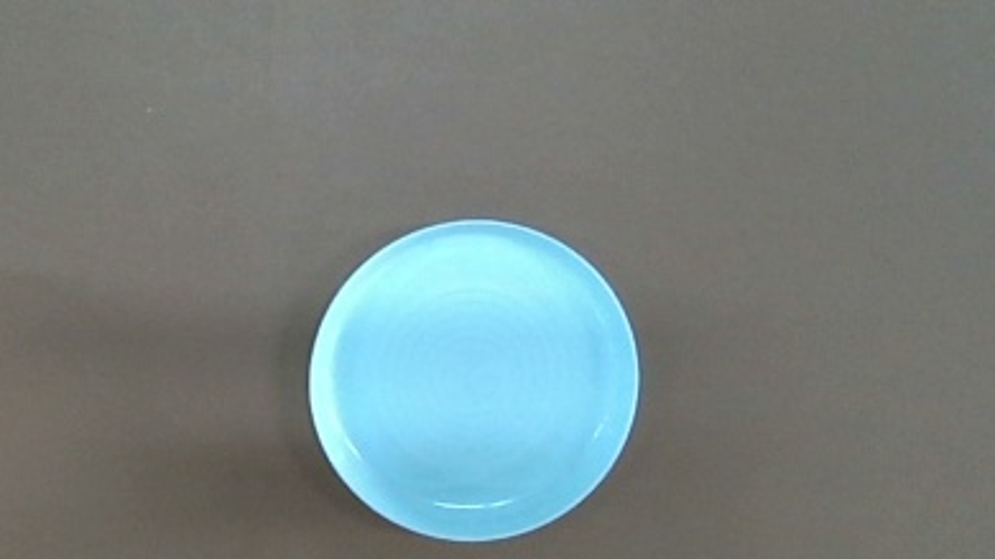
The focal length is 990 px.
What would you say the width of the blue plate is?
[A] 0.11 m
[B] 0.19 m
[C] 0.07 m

B

